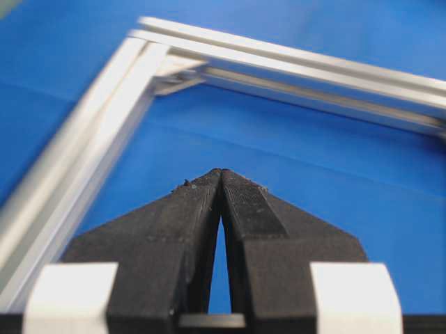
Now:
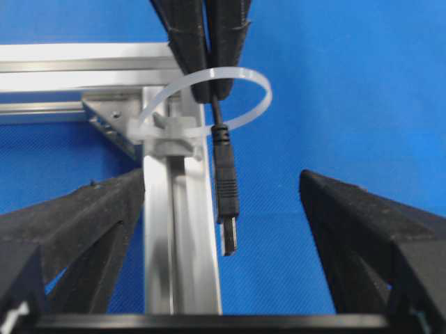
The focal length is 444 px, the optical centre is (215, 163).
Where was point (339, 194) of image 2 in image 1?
on the gripper
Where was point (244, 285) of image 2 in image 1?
out of view
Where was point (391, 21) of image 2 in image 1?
out of view
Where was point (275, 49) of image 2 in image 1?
out of view
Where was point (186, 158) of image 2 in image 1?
out of view
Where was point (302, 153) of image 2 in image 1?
out of view
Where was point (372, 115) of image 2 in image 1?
out of view
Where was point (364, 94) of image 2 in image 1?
out of view
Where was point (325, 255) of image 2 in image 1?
on the gripper
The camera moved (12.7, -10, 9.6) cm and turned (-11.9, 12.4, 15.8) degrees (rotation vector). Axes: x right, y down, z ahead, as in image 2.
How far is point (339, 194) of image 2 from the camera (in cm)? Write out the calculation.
Same point in image 1: it moves with the camera, so can't triangulate
Depth by eye ≈ 12.0 cm
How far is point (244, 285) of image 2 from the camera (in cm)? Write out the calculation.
Same point in image 1: out of view, so can't triangulate
Depth by eye ≈ 20.2 cm
